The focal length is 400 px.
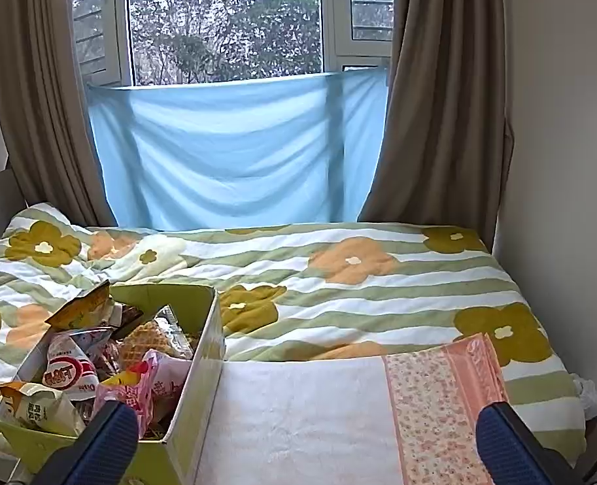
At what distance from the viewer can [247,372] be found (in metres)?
0.59

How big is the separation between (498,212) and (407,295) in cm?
76.9

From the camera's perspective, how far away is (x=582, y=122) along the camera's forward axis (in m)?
0.93

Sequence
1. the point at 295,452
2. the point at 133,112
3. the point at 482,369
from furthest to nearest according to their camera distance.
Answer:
the point at 133,112 > the point at 482,369 > the point at 295,452

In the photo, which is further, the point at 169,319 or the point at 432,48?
the point at 432,48

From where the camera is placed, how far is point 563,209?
3.473 ft

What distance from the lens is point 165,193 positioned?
5.807 ft

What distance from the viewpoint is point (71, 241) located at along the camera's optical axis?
1343 millimetres

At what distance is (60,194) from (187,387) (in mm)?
1530

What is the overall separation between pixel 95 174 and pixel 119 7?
0.79 meters

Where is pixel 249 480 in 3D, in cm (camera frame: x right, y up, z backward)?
(-6.0, -27.9, -41.2)

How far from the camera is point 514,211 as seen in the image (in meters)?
1.41

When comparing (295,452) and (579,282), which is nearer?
(295,452)

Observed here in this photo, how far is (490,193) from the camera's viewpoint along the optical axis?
152.8cm

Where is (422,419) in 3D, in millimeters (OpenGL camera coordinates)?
(168, -236, -484)

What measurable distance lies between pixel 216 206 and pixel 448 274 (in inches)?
42.34

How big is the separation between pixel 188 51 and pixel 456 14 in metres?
1.12

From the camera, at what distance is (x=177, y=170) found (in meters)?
1.74

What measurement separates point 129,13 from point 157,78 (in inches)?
14.33

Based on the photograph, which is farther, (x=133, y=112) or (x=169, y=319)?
(x=133, y=112)

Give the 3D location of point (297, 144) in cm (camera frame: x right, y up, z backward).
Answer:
(-0.6, 42.9, -172.3)

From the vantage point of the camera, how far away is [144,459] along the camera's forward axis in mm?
351

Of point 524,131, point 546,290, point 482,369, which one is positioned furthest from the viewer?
point 524,131
